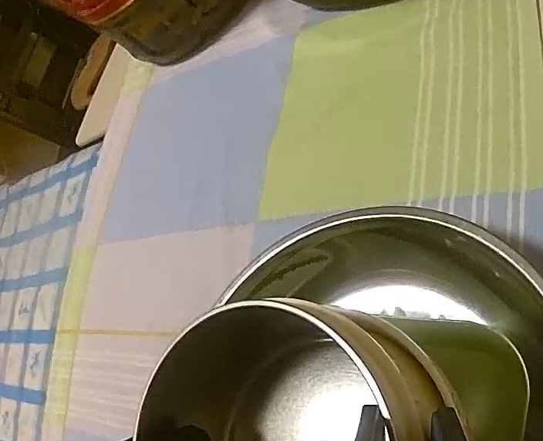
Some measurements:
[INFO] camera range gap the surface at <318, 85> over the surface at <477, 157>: 9.6 cm.
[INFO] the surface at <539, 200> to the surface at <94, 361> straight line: 33.2 cm.
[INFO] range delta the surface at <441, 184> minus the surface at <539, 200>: 4.0 cm.
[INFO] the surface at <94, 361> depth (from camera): 41.8 cm.
